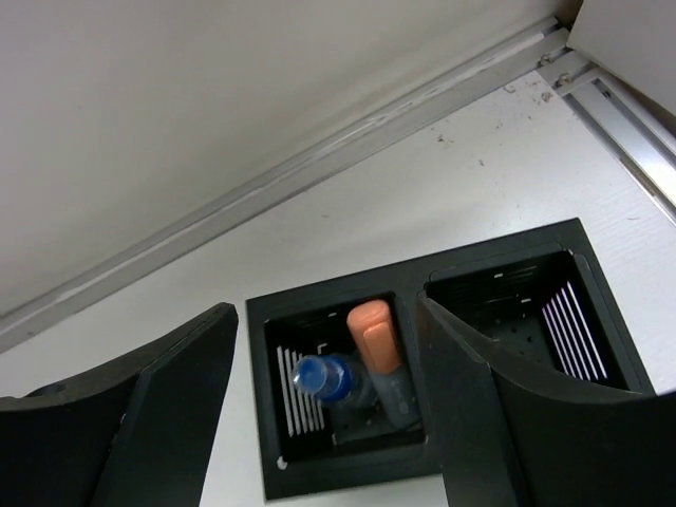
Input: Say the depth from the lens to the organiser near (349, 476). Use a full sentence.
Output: The depth of the organiser near (349, 476) is 19.9 centimetres.
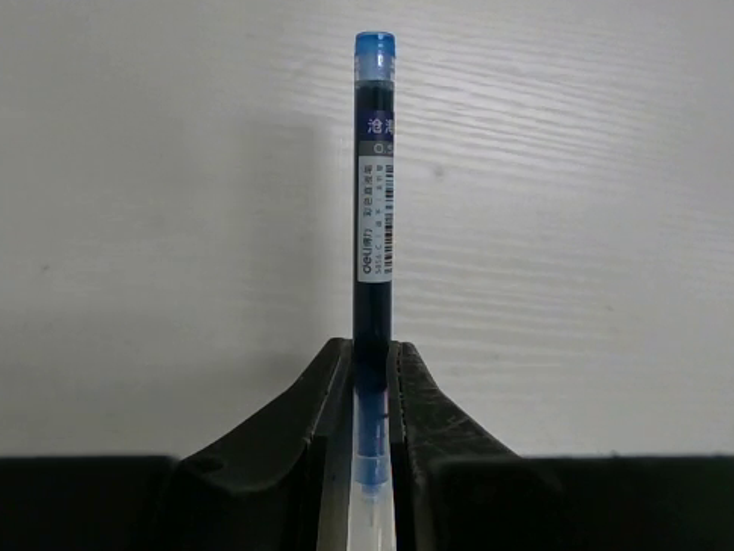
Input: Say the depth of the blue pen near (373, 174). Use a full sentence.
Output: The depth of the blue pen near (373, 174) is 14.0 centimetres.
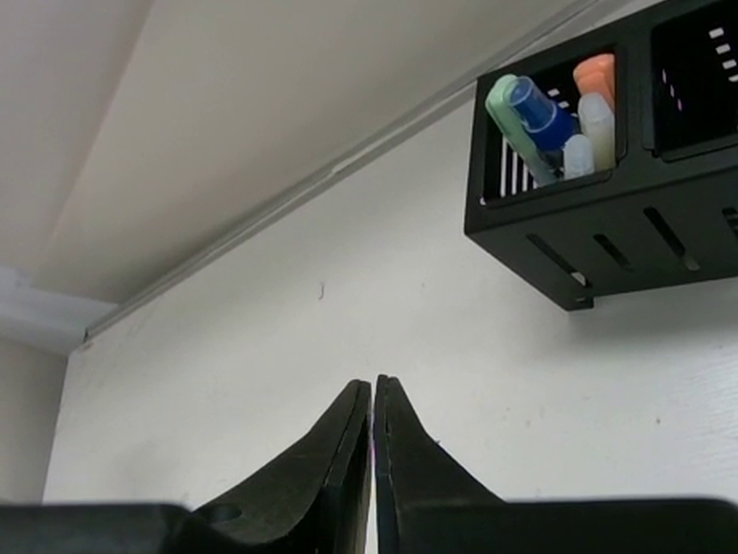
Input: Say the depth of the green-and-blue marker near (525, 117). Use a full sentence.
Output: The depth of the green-and-blue marker near (525, 117) is 32.6 centimetres.
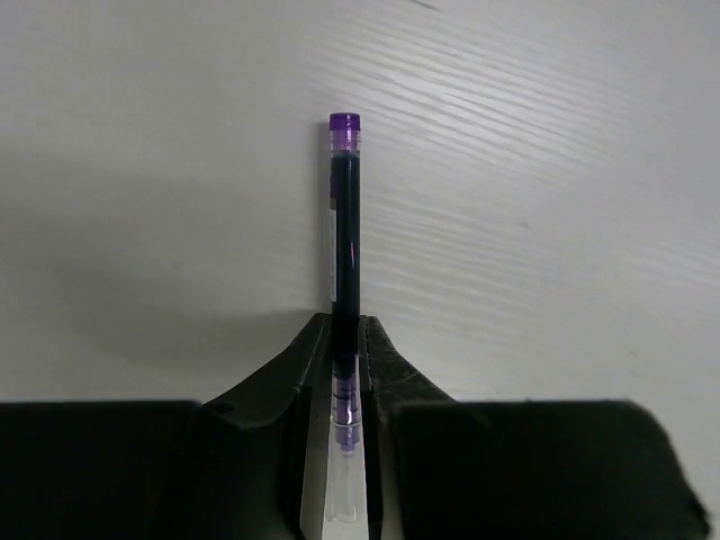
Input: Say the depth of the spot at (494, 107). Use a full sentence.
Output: The depth of the spot at (494, 107) is 15.1 centimetres.
